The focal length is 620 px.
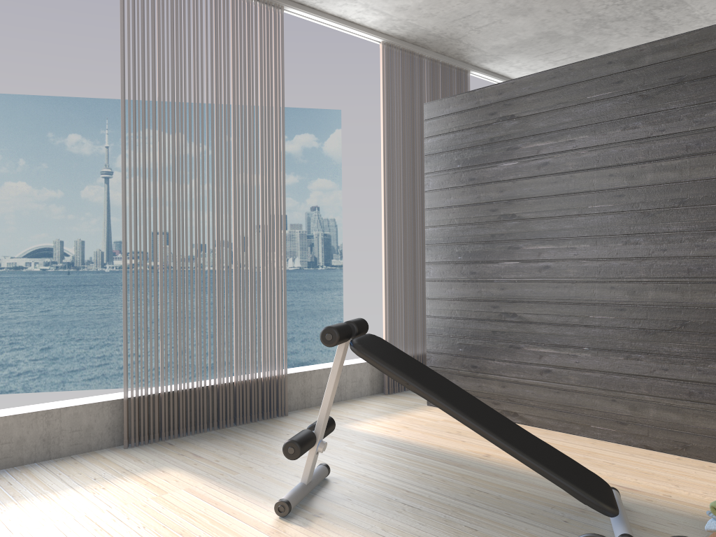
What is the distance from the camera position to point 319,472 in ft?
9.14

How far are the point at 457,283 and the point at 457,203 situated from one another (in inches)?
21.2

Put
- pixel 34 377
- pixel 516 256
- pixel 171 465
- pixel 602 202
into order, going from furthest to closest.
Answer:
1. pixel 34 377
2. pixel 516 256
3. pixel 602 202
4. pixel 171 465

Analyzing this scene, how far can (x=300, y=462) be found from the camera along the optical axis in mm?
3117

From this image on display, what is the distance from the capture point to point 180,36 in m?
3.64

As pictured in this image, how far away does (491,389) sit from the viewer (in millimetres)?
3995

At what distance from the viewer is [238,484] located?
2.80 metres

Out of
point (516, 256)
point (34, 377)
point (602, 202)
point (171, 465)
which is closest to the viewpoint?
point (171, 465)

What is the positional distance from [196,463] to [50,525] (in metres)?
0.83

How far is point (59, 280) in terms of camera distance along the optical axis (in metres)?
30.9

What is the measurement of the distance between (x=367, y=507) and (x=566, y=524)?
765 mm

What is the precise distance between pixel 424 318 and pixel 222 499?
9.08 feet

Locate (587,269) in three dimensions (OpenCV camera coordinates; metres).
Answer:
(1.30, 0.01, 3.51)

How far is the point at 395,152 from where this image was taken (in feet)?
15.9

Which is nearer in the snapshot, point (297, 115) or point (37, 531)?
point (37, 531)

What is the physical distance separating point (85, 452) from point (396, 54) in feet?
11.7

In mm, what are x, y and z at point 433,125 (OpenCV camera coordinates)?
(526, -1001, 4339)

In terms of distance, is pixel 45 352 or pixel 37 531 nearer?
pixel 37 531

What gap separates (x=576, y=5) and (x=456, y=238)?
1.81m

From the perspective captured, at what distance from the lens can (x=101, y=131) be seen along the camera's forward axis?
103 feet

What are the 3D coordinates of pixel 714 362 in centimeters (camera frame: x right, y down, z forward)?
(175, 46, 303)

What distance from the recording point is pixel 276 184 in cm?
409

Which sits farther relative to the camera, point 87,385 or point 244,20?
point 87,385
